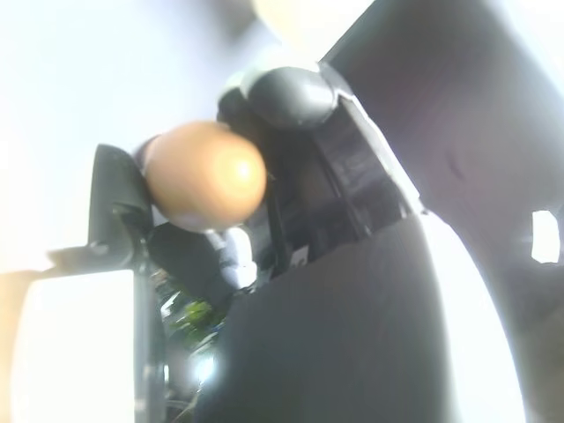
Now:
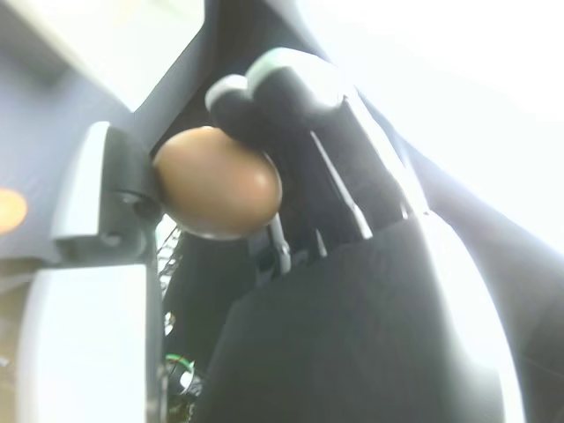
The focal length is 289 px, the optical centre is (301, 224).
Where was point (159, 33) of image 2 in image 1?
out of view
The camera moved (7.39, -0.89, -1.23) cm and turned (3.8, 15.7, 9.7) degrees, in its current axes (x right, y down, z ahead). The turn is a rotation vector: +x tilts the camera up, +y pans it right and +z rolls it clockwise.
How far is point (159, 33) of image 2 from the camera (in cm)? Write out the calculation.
Same point in image 1: out of view, so can't triangulate
Depth ≈ 30.5 cm
